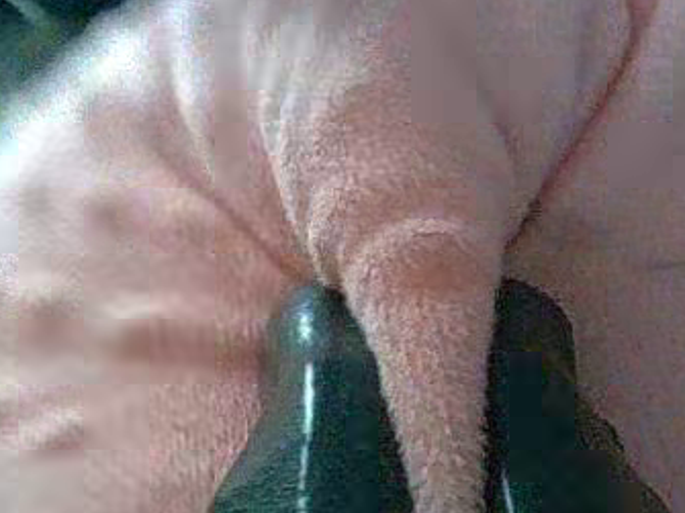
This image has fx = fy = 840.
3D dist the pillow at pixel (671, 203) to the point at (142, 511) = 2.8 inches
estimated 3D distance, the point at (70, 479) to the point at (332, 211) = 1.8 inches
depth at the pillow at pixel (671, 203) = 3.9 inches
